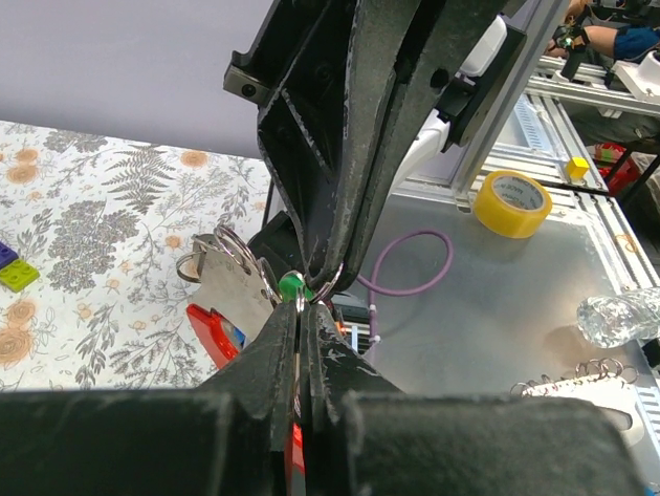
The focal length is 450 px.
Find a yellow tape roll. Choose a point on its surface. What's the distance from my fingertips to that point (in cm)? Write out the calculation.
Where the fingertips would meet: pixel (304, 313), depth ≈ 14.9 cm
Yellow tape roll: pixel (513, 203), depth ≈ 69.5 cm
Forward = object depth − fingertip depth = 69.5 − 14.9 = 54.6 cm
Right of the fingertips ≈ 31.6 cm
Down from the fingertips ≈ -10.0 cm
Straight-line distance = √(forward² + right² + down²) = √(54.6² + 31.6² + (-10.0)²) = 63.9 cm
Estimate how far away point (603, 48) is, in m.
1.056
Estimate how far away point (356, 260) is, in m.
0.149
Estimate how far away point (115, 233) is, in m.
0.579
